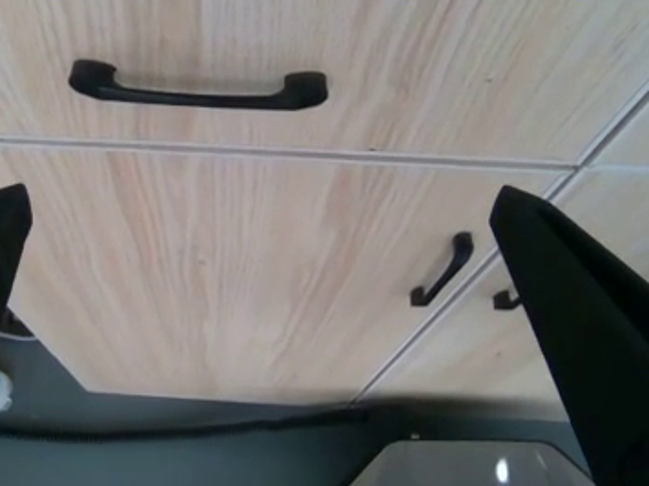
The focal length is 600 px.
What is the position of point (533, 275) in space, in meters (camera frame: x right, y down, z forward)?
(0.039, 0.006, 0.127)

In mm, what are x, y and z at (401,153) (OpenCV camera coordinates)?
(42, -51, 357)

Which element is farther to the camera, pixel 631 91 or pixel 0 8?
pixel 631 91

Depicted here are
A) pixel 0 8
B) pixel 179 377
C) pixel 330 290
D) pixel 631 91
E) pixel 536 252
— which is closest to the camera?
pixel 536 252

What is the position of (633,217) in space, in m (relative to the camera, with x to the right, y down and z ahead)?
(0.195, -0.017, 0.432)

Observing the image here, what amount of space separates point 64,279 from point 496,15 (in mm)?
409

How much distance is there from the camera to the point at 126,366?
773 mm

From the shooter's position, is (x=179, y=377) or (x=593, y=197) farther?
(x=179, y=377)

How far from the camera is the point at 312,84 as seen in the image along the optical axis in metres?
0.291

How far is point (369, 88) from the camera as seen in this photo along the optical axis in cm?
30.4

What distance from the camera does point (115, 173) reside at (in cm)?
36.6

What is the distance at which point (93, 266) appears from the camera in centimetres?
49.0

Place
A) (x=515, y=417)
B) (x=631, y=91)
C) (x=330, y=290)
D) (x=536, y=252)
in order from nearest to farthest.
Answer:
(x=536, y=252) < (x=631, y=91) < (x=330, y=290) < (x=515, y=417)

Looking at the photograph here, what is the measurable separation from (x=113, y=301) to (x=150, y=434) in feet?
1.490

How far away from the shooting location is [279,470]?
37.35 inches

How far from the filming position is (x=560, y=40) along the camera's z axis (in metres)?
0.283

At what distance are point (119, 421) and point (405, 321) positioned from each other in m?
0.554

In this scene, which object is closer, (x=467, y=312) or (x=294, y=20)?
(x=294, y=20)

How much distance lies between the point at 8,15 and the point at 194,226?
208 mm

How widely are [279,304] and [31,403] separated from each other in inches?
23.00

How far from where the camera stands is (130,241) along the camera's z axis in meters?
0.449

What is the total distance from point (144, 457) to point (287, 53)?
0.810 metres

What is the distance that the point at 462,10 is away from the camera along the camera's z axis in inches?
10.38
